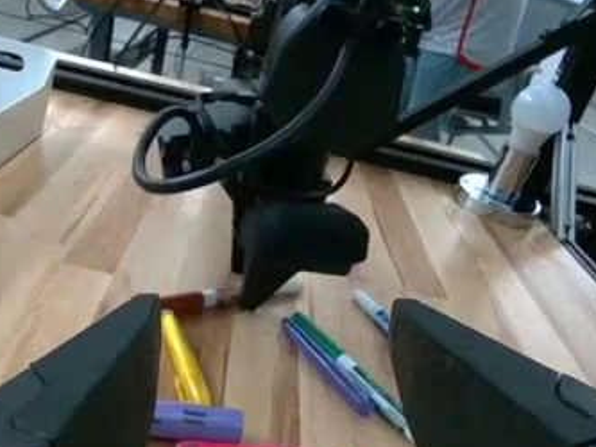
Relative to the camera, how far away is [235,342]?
0.369m

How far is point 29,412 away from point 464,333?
64mm

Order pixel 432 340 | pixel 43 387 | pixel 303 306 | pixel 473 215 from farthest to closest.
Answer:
1. pixel 473 215
2. pixel 303 306
3. pixel 432 340
4. pixel 43 387

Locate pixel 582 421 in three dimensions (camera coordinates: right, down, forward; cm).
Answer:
(3.1, 2.2, 6.7)

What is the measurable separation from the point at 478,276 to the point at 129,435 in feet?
1.681

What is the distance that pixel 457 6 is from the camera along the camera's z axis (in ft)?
6.107

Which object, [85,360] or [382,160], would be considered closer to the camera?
[85,360]

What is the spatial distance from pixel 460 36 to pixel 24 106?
1673 mm

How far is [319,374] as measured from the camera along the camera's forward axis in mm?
365

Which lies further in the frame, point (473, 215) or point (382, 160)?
point (382, 160)

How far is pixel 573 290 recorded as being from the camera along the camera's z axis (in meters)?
0.584

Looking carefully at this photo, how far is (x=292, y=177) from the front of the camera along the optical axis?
1.168 feet

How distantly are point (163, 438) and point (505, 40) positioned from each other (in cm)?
192.1

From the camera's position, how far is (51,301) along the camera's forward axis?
1.156ft

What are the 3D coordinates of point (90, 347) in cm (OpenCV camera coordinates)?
(-2.9, 1.7, 7.6)

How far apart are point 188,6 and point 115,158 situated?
4.027 feet

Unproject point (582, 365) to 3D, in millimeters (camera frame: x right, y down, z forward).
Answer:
(213, 108, 461)

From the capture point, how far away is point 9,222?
1.371ft

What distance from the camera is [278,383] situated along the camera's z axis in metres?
0.346

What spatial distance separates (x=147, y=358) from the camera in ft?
0.289

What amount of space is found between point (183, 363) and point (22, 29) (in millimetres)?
4197

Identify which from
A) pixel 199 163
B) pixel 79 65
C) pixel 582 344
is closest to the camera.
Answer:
pixel 199 163

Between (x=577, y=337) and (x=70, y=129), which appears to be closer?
(x=577, y=337)
